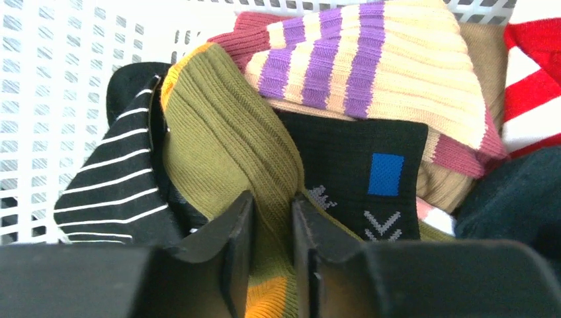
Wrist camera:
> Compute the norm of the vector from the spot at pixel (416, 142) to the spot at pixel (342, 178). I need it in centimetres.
4.0 cm
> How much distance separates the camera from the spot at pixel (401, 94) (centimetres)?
13.6 cm
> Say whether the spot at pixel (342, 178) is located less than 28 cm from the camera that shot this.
yes
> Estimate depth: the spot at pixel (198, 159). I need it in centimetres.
14.3 cm
